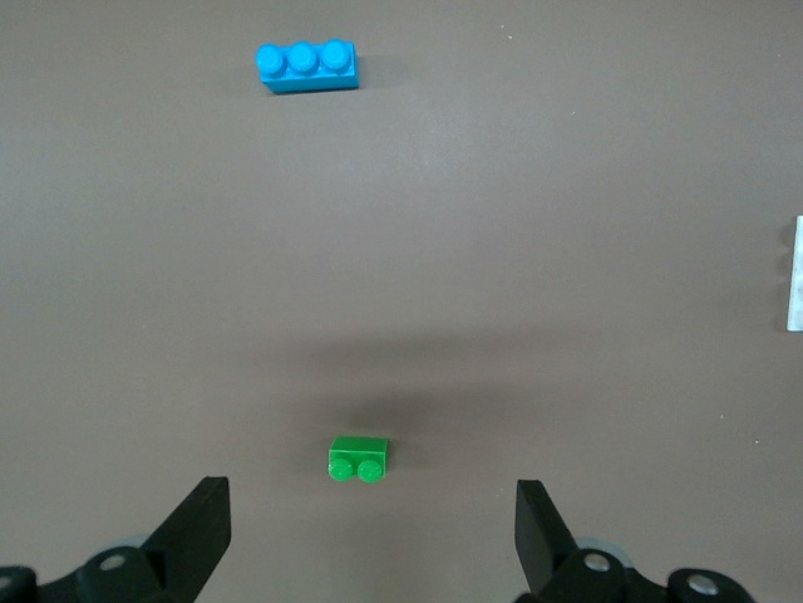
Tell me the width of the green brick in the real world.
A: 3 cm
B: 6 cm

B

